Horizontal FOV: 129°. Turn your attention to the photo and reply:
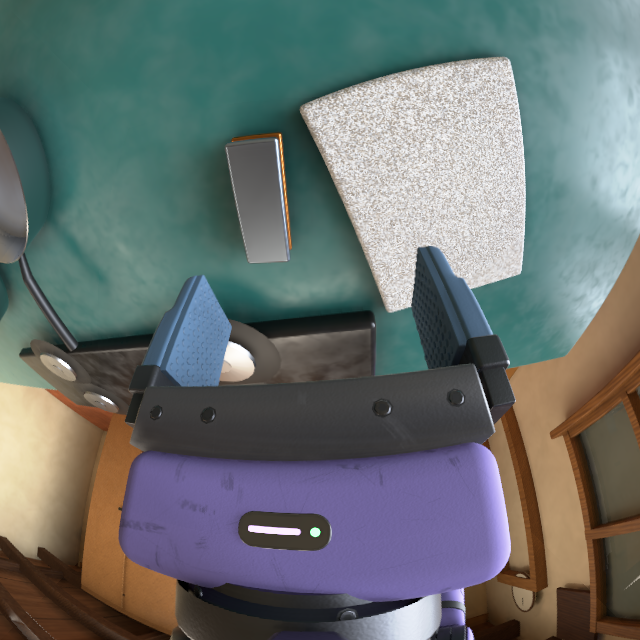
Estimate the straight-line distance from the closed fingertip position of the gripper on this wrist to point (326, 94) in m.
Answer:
0.207

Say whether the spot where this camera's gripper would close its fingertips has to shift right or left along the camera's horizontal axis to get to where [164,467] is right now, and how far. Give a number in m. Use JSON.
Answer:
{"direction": "left", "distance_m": 0.035}

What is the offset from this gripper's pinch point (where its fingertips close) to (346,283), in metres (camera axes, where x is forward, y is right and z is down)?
(0.249, 0.039, -0.036)

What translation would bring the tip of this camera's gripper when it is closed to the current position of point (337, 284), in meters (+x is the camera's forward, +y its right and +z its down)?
(0.250, 0.027, -0.034)

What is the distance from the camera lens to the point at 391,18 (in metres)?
0.140

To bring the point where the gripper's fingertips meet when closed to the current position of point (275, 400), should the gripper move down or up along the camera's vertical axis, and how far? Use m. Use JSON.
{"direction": "down", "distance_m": 0.033}

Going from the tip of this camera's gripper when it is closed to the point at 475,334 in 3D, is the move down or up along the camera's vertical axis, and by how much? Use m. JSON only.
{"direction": "down", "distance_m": 0.018}

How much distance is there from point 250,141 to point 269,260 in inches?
5.26

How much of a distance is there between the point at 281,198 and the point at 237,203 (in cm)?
4.4

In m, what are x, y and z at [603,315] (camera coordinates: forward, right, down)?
(1.067, 1.664, -0.026)

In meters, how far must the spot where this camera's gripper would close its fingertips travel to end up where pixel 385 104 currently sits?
0.203

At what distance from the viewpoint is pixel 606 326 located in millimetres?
1045

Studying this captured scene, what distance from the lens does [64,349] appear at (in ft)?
1.532

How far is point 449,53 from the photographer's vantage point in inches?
6.26

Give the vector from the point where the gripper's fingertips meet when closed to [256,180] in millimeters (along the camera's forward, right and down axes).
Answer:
(106, -55, -116)

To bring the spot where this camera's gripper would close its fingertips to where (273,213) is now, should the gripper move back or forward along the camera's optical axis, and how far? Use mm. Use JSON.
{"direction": "forward", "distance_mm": 134}

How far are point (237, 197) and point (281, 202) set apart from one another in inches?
1.72

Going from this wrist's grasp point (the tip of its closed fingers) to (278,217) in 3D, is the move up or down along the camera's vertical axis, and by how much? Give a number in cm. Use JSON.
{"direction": "up", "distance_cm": 8.8}

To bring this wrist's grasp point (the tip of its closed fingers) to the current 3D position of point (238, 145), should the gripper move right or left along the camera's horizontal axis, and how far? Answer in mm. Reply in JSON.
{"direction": "left", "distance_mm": 68}

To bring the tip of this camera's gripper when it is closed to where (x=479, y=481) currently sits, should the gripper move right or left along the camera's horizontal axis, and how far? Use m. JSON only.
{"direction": "right", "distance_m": 0.036}
